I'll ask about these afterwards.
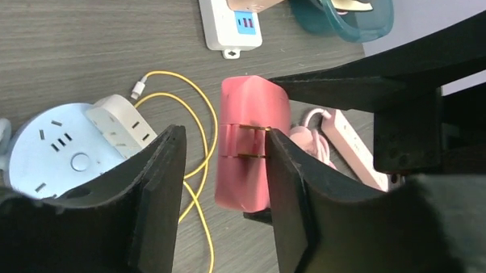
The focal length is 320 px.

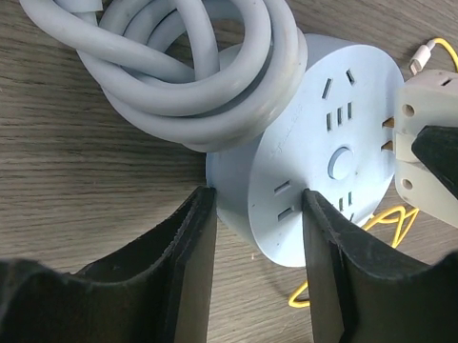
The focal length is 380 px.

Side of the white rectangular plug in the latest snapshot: right.
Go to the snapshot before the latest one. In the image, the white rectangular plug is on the right.
